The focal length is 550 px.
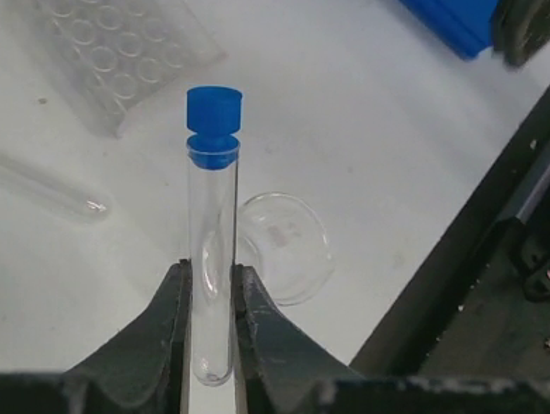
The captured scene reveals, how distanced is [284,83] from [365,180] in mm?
89

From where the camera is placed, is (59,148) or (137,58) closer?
(59,148)

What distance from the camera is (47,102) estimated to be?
307 millimetres

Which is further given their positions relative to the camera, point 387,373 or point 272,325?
point 387,373

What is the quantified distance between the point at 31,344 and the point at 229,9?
252 mm

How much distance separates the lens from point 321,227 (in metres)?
0.372

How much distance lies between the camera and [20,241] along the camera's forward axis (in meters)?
0.283

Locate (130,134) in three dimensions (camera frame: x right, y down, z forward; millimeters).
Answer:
(-88, -44, 326)

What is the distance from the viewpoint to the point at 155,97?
0.339 meters

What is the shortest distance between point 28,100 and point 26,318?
123 millimetres

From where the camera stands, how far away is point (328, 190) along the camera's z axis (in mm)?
381

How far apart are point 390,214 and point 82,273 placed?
21.8 cm

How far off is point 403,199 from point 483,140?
0.339 ft

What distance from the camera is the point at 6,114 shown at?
0.968ft

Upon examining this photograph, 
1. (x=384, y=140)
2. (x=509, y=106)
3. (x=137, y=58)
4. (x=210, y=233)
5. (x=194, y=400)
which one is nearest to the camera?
(x=194, y=400)

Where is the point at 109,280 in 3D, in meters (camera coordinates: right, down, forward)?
(-0.093, 0.041, 0.300)

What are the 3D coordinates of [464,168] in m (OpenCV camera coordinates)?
(0.147, -0.030, 0.445)

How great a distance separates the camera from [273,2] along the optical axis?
1.305 ft

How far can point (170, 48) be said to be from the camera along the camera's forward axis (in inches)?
13.84

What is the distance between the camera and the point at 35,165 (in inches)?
11.65

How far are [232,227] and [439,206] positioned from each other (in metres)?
0.311

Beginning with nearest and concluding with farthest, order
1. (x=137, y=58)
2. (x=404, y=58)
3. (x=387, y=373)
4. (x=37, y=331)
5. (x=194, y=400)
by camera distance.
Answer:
1. (x=194, y=400)
2. (x=37, y=331)
3. (x=137, y=58)
4. (x=387, y=373)
5. (x=404, y=58)
